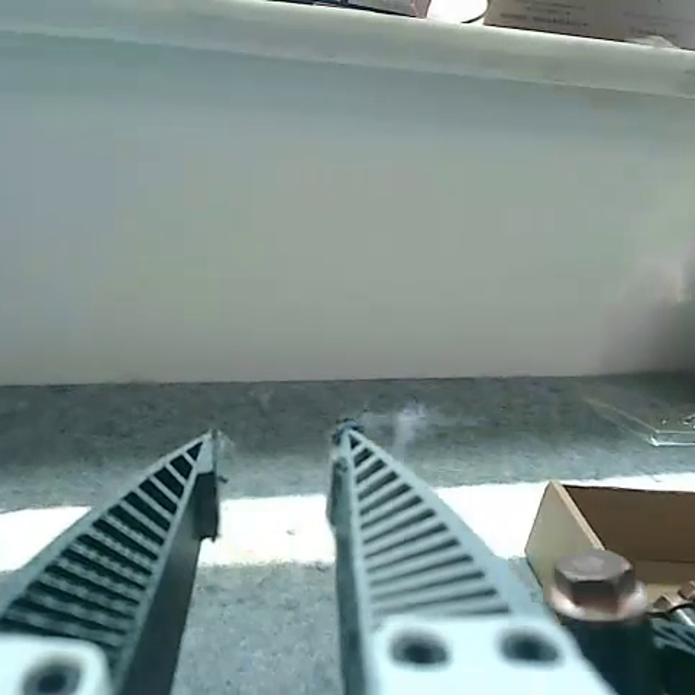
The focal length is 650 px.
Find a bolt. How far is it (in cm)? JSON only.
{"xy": [598, 578], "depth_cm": 13.6}
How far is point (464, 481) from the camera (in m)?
0.42
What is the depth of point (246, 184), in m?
0.46
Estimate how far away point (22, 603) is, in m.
0.08
